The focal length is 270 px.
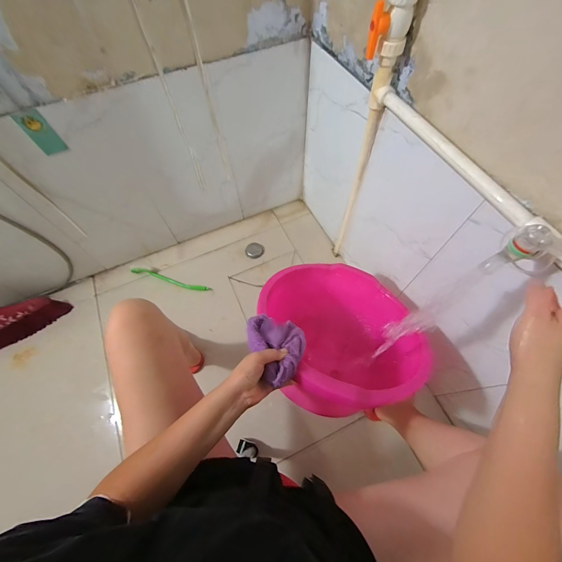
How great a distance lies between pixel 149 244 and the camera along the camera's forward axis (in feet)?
3.796

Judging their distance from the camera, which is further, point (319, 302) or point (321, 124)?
point (321, 124)

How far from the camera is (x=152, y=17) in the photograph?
0.567m

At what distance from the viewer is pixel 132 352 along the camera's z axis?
1.631ft

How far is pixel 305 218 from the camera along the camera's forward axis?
1.269 metres

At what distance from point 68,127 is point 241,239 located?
668 mm

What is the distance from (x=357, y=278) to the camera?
781mm

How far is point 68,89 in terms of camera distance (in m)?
0.643

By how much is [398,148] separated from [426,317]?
15.77 inches

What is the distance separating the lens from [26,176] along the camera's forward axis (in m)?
0.748

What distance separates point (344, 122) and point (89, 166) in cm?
76.6

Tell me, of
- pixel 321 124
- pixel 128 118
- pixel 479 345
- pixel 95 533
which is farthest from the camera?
pixel 321 124

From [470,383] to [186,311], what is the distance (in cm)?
93.0

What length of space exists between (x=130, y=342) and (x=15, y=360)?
0.904 m

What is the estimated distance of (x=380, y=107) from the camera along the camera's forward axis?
1.978ft

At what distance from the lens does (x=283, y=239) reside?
122.3 centimetres

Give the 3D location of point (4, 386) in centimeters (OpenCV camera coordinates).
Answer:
(-102.8, 39.2, 101.8)

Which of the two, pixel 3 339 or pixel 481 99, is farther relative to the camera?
pixel 3 339

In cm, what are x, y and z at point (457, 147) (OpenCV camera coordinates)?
(31.7, -24.0, 49.3)

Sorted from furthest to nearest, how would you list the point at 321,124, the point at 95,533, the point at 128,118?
the point at 321,124 → the point at 128,118 → the point at 95,533

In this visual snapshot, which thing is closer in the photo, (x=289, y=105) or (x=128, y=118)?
(x=128, y=118)

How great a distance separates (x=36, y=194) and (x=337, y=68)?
92.8 centimetres

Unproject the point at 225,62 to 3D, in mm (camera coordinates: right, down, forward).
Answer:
(-145, -575, 719)
